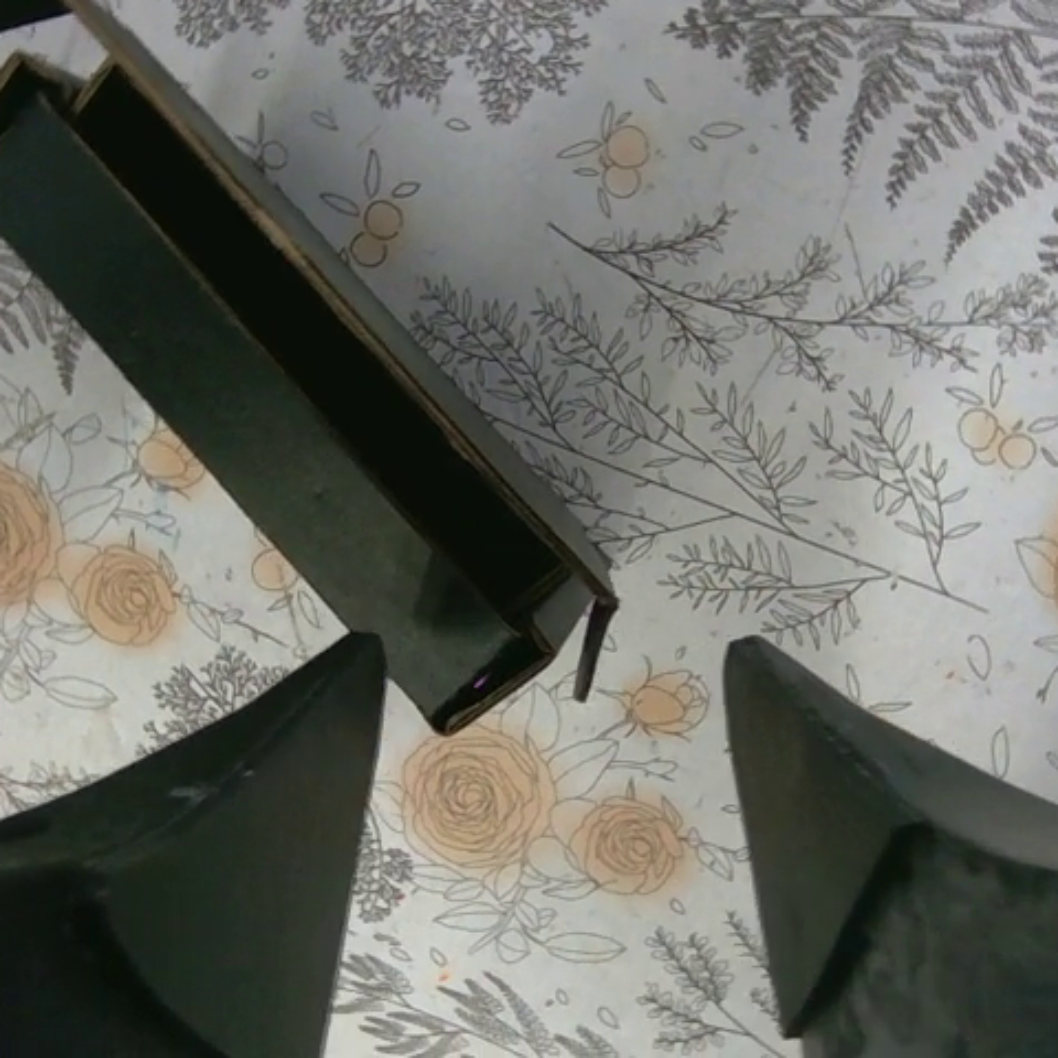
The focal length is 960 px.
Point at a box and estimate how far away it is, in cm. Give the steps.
Location: (254, 340)
Edge pixels: (9, 59), (543, 667)
Apparent size = √((543 − 9)² + (667 − 59)²) = 809 px
Physical size ≈ 13.2 cm
Depth = focal length × physical size / apparent size = 960 × 13.2 / 809 = 15.7 cm
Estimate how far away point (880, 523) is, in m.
0.23
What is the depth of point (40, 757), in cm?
25.9
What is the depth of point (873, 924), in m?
0.08
